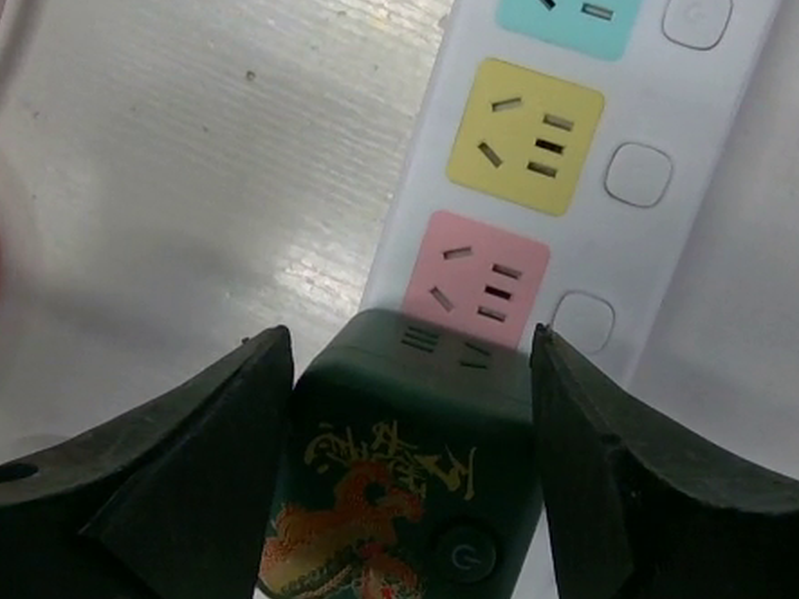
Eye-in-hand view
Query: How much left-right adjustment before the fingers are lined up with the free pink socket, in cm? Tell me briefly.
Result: It's 1.9 cm right.
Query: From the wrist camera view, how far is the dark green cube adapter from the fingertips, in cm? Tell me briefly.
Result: Around 3.2 cm to the dark green cube adapter.
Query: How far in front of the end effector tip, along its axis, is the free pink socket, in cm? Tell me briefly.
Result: I'd say 3.9 cm.
